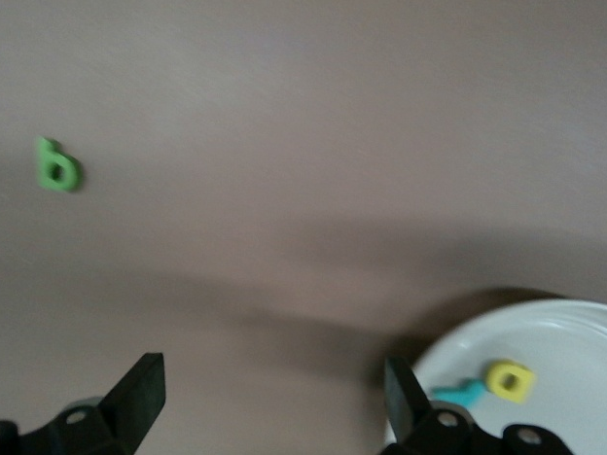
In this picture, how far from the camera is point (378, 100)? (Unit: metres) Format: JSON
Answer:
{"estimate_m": 0.226}
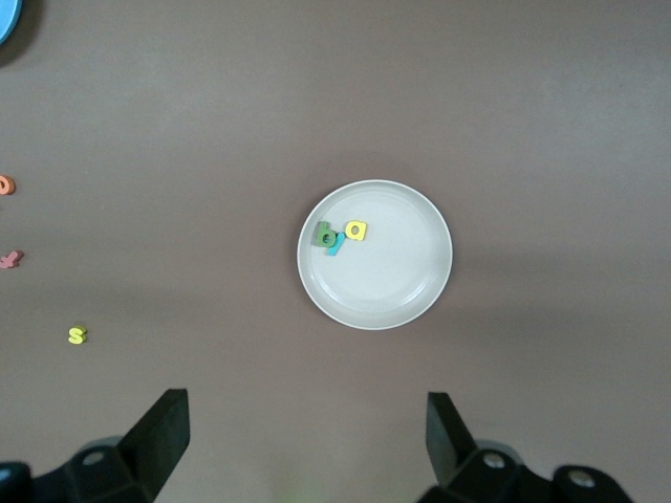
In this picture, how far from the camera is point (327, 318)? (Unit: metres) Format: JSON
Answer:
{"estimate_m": 0.565}
